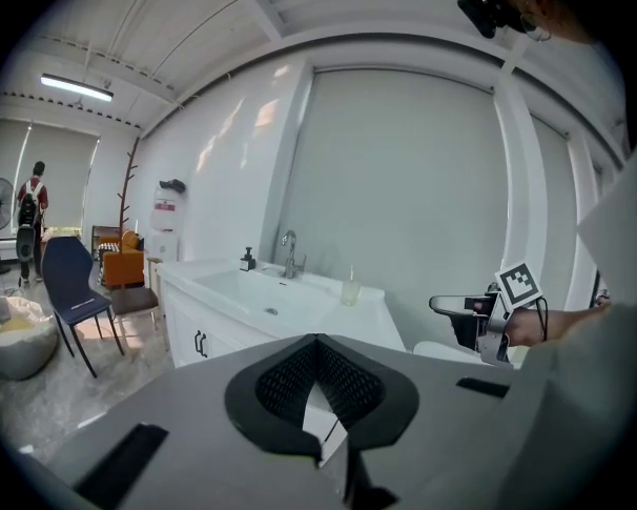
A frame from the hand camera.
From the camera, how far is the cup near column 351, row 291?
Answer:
About 66.4 cm.
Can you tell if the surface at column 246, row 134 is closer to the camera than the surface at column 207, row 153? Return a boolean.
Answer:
True
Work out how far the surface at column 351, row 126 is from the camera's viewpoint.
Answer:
About 94.3 cm.
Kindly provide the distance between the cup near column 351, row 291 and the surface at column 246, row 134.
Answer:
About 137.1 cm.
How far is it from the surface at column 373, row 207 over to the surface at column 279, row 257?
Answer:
About 71.8 cm.
